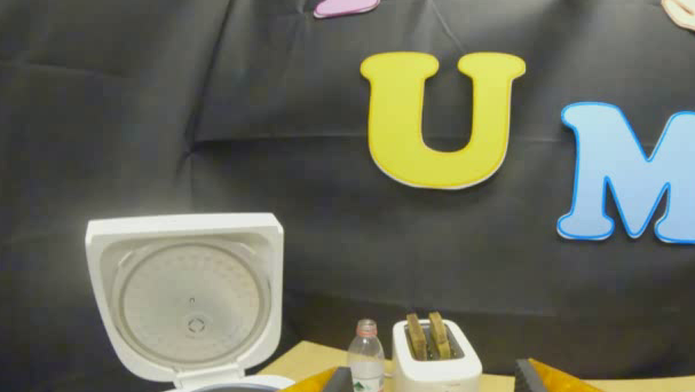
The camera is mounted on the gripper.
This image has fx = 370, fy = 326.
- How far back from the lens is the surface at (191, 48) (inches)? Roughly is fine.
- 36 in
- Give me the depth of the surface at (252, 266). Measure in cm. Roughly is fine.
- 48 cm
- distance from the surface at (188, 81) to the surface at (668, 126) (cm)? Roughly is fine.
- 121 cm
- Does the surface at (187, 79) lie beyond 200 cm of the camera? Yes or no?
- no
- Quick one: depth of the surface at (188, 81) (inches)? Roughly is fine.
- 37 in
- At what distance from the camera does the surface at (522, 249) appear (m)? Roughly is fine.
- 0.68 m
